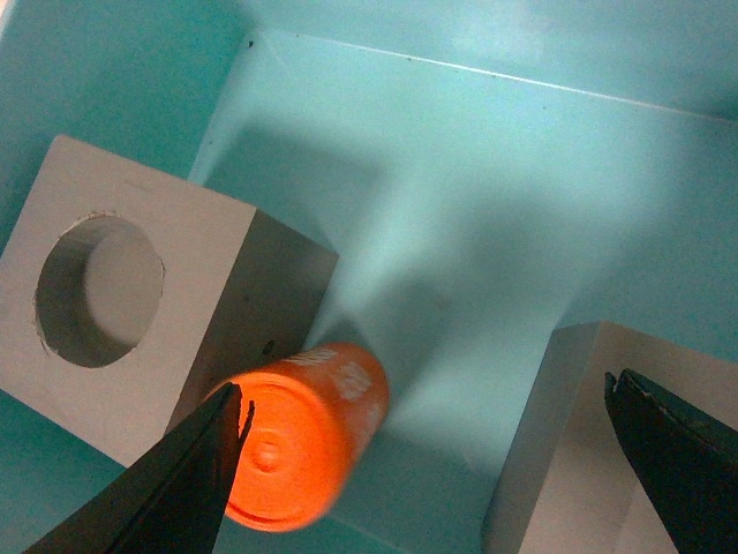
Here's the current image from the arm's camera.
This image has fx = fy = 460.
* **the orange cylinder at <302, 436> depth value:** 128 mm.
* **less depth (pixel <241, 296> vs pixel <536, 89>):** Pixel <241, 296>.
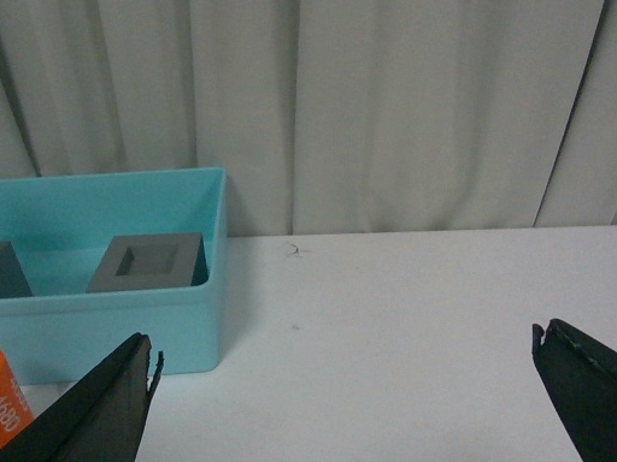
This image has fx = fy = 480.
* **pixel <404, 380> depth value:** 422 mm.
* **less depth (the box at <70, 320> vs pixel <66, 84>):** The box at <70, 320>.
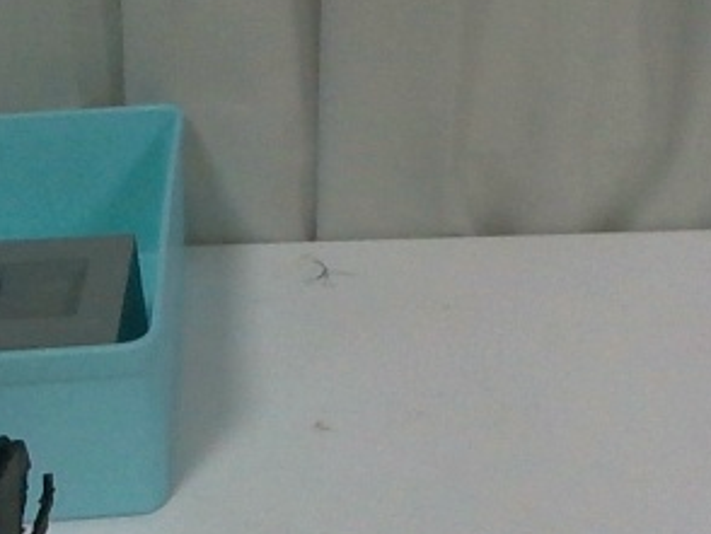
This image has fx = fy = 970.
* **pixel <685, 184> depth value:** 621 mm.
* **less depth (pixel <649, 286> vs pixel <574, 462>):** Pixel <574, 462>.
